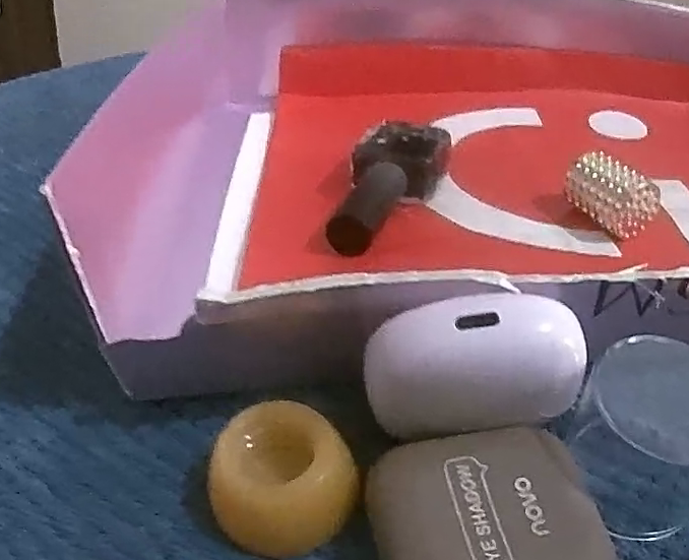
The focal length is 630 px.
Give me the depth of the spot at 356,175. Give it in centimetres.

25.2

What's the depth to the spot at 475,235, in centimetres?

22.8

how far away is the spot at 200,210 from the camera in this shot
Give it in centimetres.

25.4

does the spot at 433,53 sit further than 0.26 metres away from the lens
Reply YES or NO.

YES

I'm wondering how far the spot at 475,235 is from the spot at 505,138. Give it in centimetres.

9.3

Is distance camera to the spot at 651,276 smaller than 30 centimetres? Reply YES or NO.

YES

